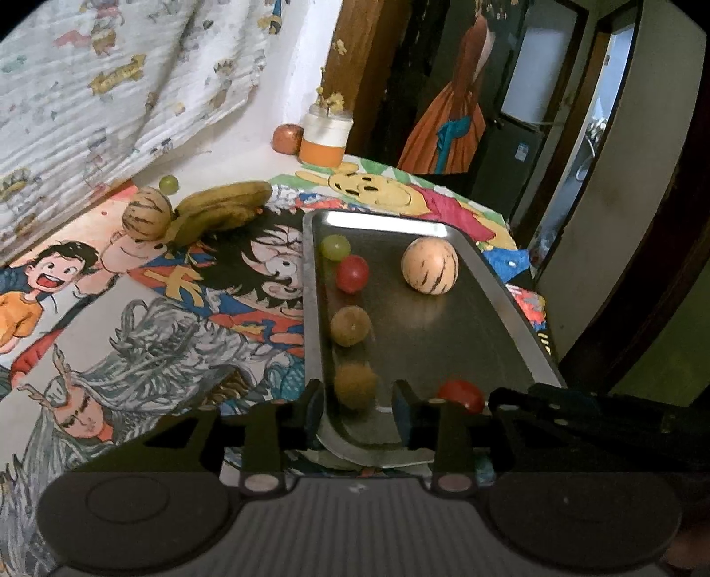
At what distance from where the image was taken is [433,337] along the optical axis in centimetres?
26.3

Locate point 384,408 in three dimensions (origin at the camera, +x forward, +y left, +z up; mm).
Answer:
(201, -16, -63)

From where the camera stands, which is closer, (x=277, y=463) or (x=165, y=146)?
(x=277, y=463)

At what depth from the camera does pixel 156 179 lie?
357mm

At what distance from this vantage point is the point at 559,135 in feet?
5.826

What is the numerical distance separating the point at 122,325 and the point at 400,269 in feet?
0.844

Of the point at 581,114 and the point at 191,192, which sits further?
the point at 581,114

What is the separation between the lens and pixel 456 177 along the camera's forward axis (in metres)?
1.305

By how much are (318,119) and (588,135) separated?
225.6 cm

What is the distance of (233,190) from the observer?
1.054 feet

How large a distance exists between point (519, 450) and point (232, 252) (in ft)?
0.935

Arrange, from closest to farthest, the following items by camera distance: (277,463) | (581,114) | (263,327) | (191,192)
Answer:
(277,463)
(263,327)
(191,192)
(581,114)

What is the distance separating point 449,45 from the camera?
2.304 feet

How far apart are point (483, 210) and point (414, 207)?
18.3cm

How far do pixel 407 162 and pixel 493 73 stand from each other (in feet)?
2.019

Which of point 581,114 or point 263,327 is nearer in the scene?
point 263,327

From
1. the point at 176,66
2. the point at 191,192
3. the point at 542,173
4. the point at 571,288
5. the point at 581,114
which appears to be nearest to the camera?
the point at 176,66

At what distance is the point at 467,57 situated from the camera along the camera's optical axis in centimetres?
79.7

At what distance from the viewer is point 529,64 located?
1.594 m

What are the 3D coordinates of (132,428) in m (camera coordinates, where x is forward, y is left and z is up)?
(0.137, 0.121, -0.065)

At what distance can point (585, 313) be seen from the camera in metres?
1.071

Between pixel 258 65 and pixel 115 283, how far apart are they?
40.9 cm

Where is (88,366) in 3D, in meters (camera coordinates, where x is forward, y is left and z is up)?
(0.153, 0.170, -0.037)
